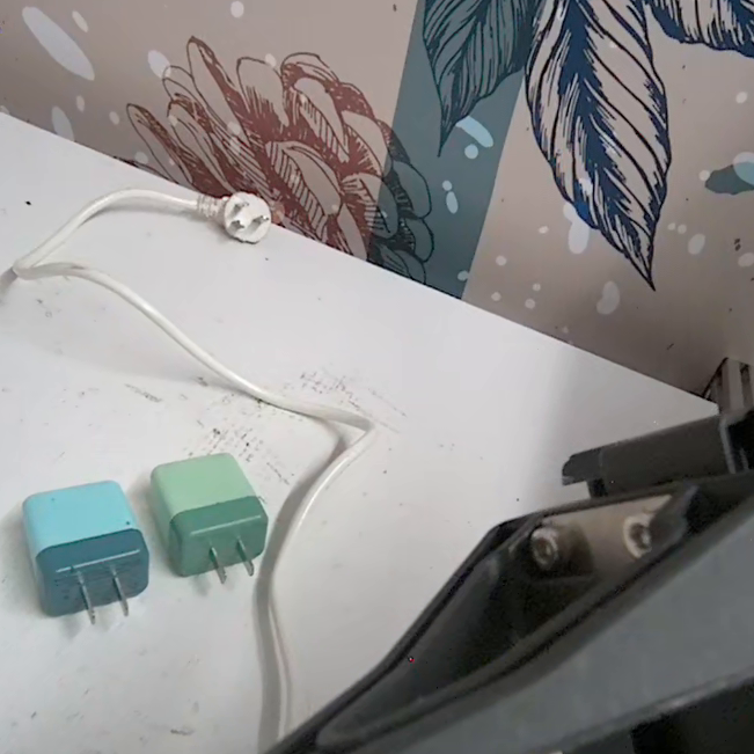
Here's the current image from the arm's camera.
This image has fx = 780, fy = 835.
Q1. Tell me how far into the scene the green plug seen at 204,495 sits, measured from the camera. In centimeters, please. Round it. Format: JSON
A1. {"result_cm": 35}

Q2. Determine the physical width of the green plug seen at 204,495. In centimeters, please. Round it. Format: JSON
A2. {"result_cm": 4}

